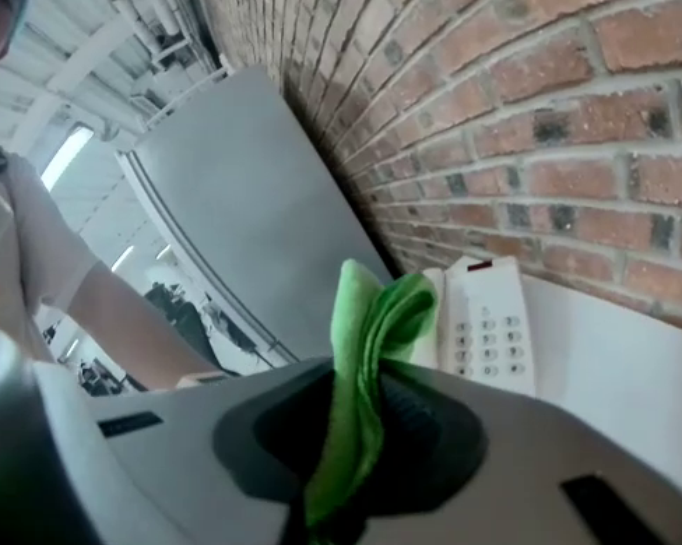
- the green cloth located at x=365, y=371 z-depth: 100 mm
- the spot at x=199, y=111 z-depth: 476 mm
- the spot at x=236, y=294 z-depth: 662 mm
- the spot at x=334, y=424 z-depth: 94 mm
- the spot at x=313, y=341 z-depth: 783 mm
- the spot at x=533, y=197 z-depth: 194 mm
